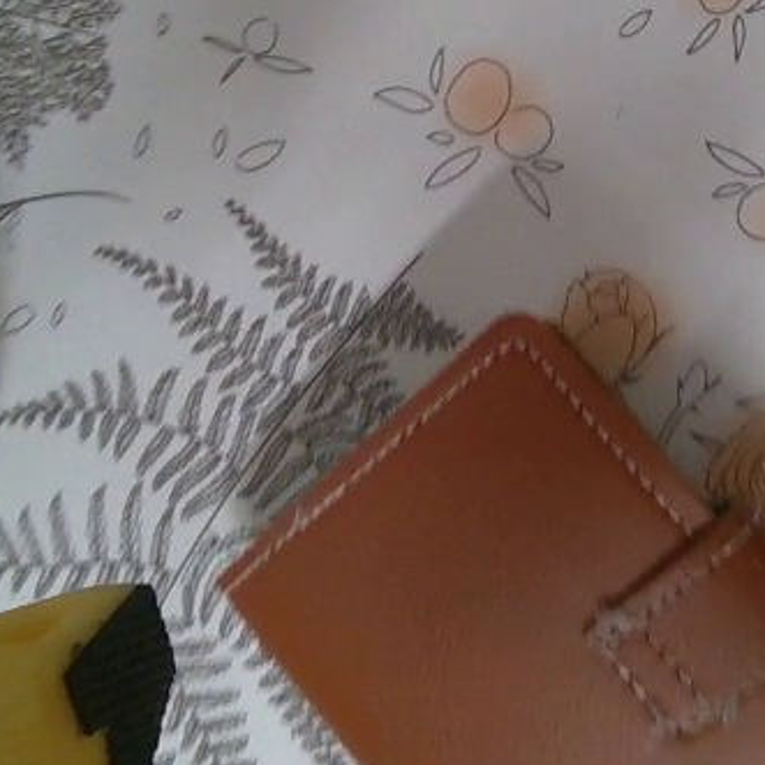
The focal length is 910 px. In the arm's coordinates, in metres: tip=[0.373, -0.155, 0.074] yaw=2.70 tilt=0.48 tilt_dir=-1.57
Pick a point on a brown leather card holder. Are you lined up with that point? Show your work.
Brown leather card holder: at (539, 611)
Where the gripper would land: (560, 522)
Gap right in the picture ≈ -0.004 m
Gap up in the picture ≈ -0.013 m
Picture right, in the arm's axes = (cos(yaw), sin(yaw)) = (cos(2.70), sin(2.70)) = (-0.904, 0.427)
Picture up, in the arm's axes = (-sin(yaw), cos(yaw)) = (-0.427, -0.904)
Move = gap right × picture right + gap up × picture up = -0.004 × (-0.904, 0.427) + (-0.013) × (-0.427, -0.904) = (0.009, 0.010) m
New position = tip + move = (0.373, -0.155) + (0.009, 0.010) = (0.382, -0.145) m
Distance to move = √(0.009² + 0.010²) = 0.013 m
Lined up (within 0.02 m)? 0.013 < 0.02, so yes
